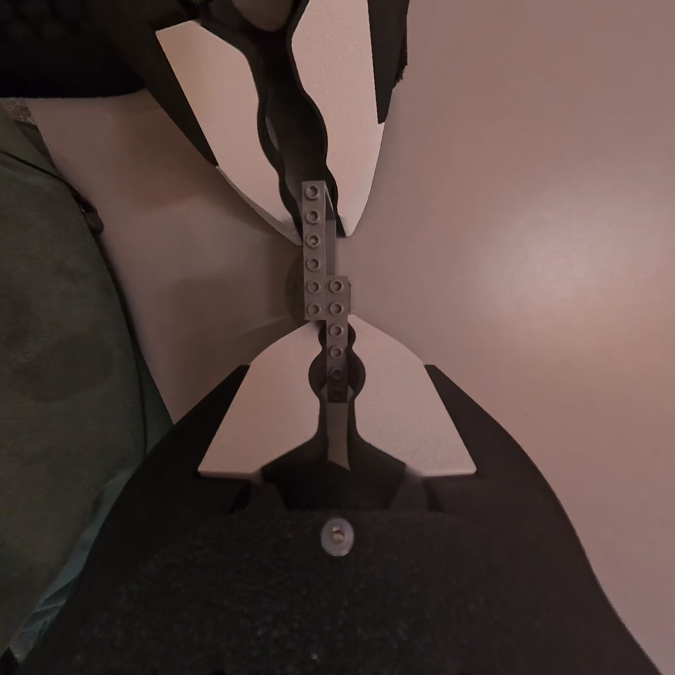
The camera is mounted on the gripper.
What's the camera depth reading for point (197,416)? (Unit: centimetres) Tell me briefly.
Around 7.7 cm.
Is point (209,352) set back farther from the camera than point (217,466)? (yes/no)
yes
Point (637,402) and point (217,466): distance? (Unit: centimetres) Tell me briefly.
Around 21.4 cm.
